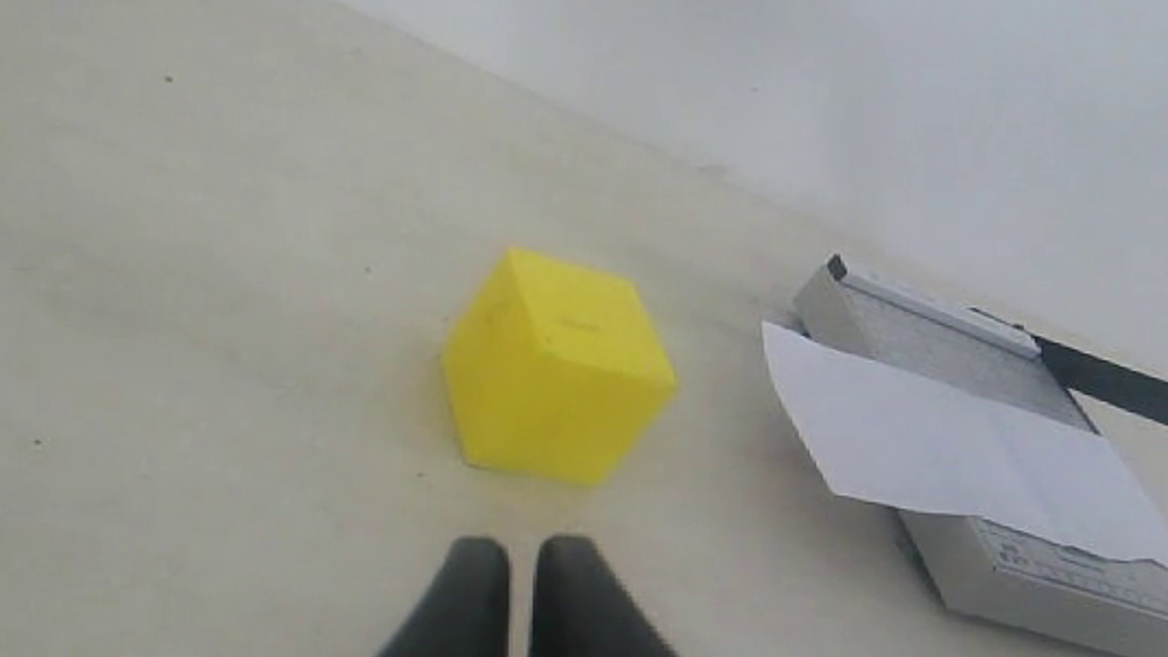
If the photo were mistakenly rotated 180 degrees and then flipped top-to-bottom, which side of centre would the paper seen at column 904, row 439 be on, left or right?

left

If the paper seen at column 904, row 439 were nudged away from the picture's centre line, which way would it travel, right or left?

right

